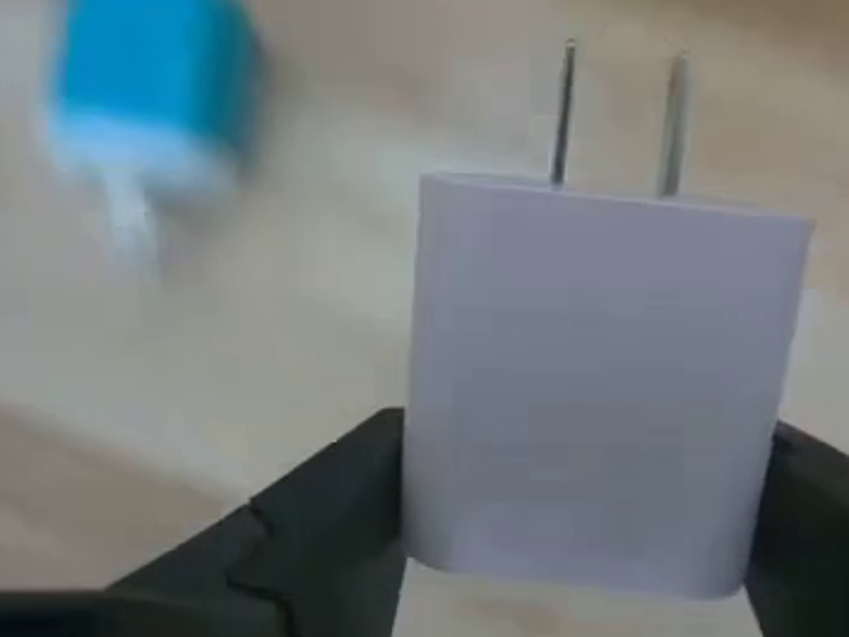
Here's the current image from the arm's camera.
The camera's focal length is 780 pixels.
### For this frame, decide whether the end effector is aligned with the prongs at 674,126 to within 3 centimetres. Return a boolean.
False

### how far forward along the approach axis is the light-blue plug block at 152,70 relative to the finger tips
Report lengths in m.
0.057 metres

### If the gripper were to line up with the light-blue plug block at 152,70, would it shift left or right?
Left

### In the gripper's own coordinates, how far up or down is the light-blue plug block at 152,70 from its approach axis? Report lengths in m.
Up: 0.045 metres

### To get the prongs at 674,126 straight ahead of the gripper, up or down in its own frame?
Up

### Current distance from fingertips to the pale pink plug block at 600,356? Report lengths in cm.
3.0 centimetres

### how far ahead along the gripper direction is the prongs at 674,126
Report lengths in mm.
87 millimetres

